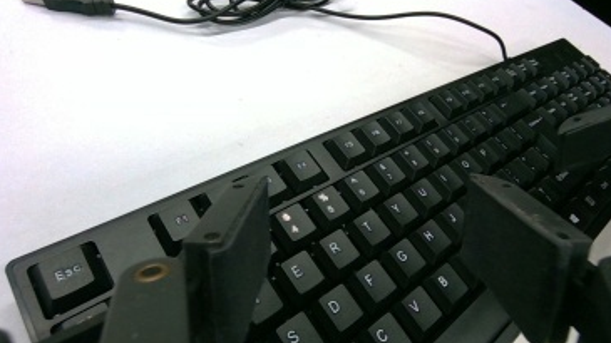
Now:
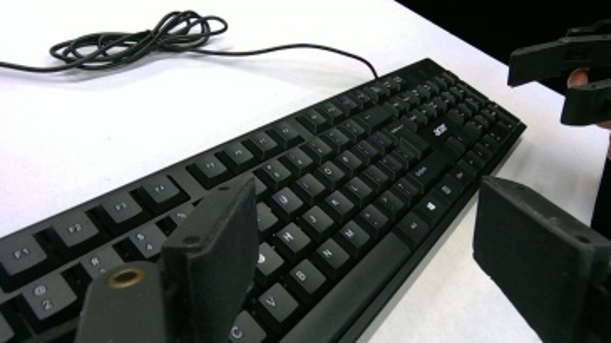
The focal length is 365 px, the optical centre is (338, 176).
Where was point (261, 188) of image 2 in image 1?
[400, 176]
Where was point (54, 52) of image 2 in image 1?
[190, 2]
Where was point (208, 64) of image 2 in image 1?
[331, 26]
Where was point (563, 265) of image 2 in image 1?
on the gripper
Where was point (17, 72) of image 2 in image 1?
[157, 22]
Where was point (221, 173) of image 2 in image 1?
[360, 154]
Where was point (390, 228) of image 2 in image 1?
hidden
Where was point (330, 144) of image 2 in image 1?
[467, 133]
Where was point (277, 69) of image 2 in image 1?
[399, 37]
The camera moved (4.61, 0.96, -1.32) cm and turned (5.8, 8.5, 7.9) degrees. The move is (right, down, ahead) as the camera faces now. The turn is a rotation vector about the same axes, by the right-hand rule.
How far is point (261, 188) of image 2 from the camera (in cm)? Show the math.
In image 1: (400, 176)
Lens distortion: small
Corrected for the turn = (400, 176) rotated by (-5.8, -8.5, -7.9) degrees = (347, 208)
Disparity in x = 347 - 261 = 86 px
Pixels from centre = 347 - 338 = 9 px
Depth = (focal length * move right - pixels from centre * move ahead) / disparity = (365 * 4.61 - 9 * (-1.32)) / 86 = (1682.65 - (-11.88)) / 86 = 1694.53 / 86 = 19.7 cm
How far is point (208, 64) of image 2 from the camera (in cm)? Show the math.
In image 1: (331, 26)
Lens distortion: small
Corrected for the turn = (331, 26) rotated by (-5.8, -8.5, -7.9) degrees = (260, 71)
Disparity in x = 260 - 208 = 52 px
Pixels from centre = 260 - 338 = -78 px
Depth = (focal length * move right - pixels from centre * move ahead) / disparity = (365 * 4.61 - (-78) * (-1.32)) / 52 = (1682.65 - 102.96) / 52 = 1579.69 / 52 = 30.4 cm
